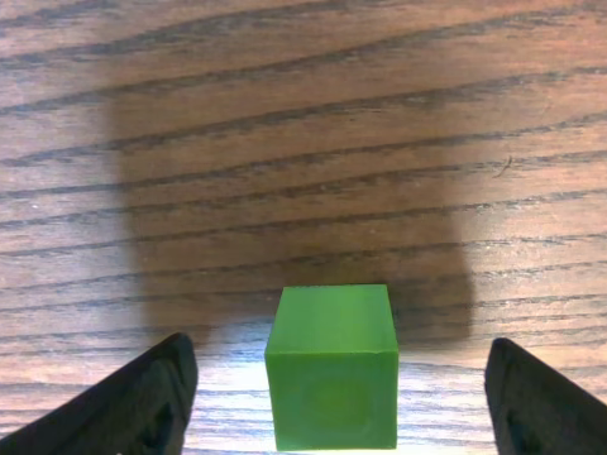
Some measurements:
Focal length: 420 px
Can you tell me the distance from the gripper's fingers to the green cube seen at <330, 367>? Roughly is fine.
2 cm from the fingertips.
